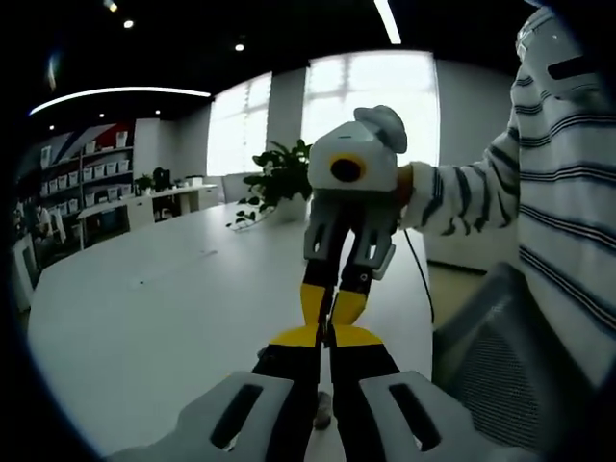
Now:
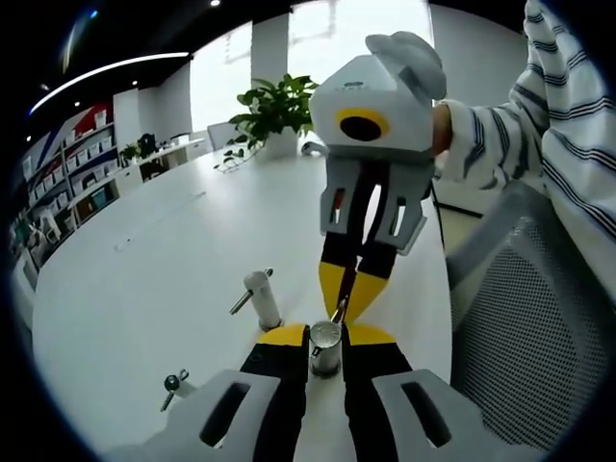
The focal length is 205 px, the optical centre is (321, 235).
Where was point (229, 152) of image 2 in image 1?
[241, 212]
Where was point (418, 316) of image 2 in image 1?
hidden
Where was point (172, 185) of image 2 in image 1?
[184, 233]
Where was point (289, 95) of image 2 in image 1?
[300, 160]
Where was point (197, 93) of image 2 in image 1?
[215, 139]
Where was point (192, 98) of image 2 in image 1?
[210, 143]
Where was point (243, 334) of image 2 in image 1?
hidden
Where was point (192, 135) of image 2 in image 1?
[205, 178]
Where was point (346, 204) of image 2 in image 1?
moved
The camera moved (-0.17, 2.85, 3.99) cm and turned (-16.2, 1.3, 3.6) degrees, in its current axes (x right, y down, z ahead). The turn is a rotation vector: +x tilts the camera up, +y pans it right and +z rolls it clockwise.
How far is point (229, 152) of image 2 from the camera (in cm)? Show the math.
Same point in image 1: (241, 212)
Lens distortion: too large to triangulate
Depth ~ 64.8 cm
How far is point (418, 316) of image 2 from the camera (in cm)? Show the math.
Same point in image 1: hidden, so can't triangulate
Depth ~ 19.0 cm
